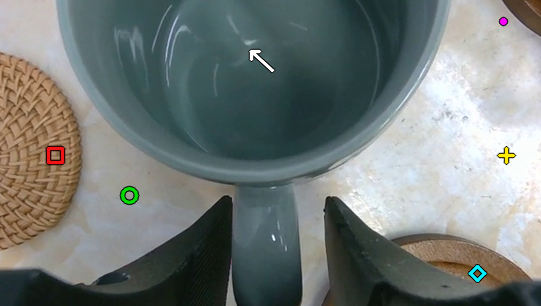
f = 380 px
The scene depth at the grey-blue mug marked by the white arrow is 17.0cm.
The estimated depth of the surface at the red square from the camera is 18.1cm.
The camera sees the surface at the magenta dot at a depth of 17.4cm.
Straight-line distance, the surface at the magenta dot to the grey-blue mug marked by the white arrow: 11.7cm.
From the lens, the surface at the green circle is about 18.5cm away.
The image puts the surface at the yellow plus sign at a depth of 17.4cm.
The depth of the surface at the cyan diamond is 16.6cm.
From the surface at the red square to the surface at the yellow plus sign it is 21.1cm.
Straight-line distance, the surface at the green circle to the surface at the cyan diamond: 16.4cm.
